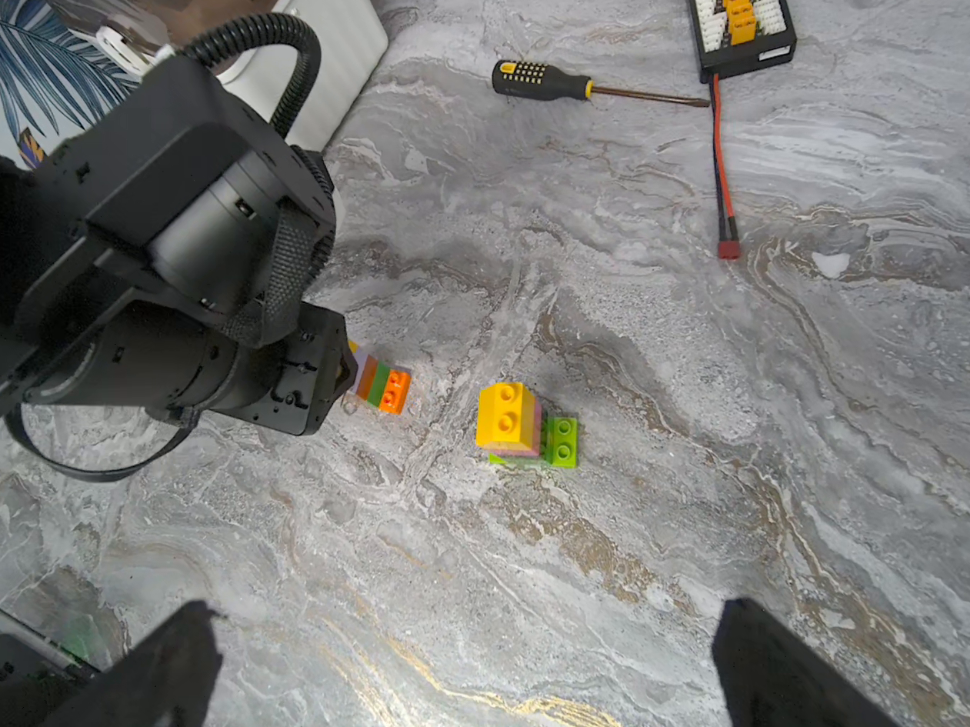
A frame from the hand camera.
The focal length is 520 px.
> Checking alignment with the yellow lego brick at (508, 418): does the arm go left or right?
Right
> From the fingertips, how far forward (along the gripper axis) is the yellow lego brick at (508, 418)?
176 millimetres
